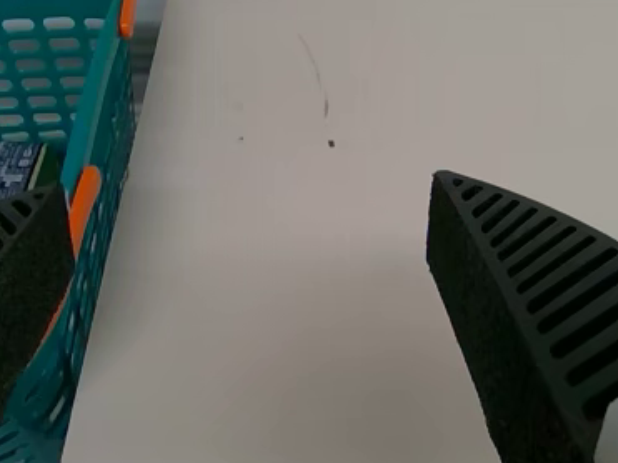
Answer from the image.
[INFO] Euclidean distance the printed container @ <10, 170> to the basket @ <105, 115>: 20.0 cm
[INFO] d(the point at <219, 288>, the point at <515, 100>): 24.9 cm
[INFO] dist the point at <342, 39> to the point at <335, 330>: 25.2 cm
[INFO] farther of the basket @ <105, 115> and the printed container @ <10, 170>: The printed container
